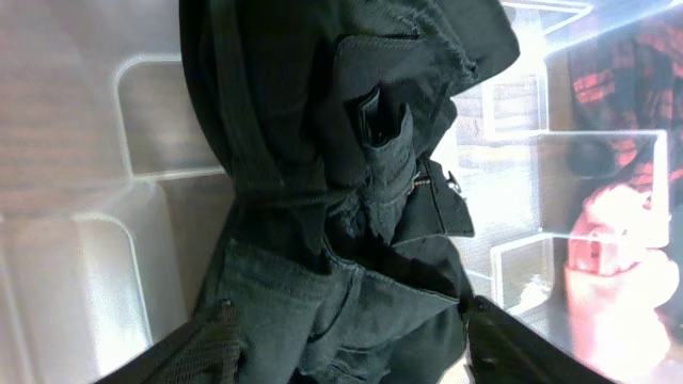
Lining the jaws up with the plaid cloth at (626, 64) requires a translation of 0.288 m right and 0.036 m up.
The forward distance from the fingertips along the gripper's axis to the plaid cloth at (626, 64) is 0.301 m.
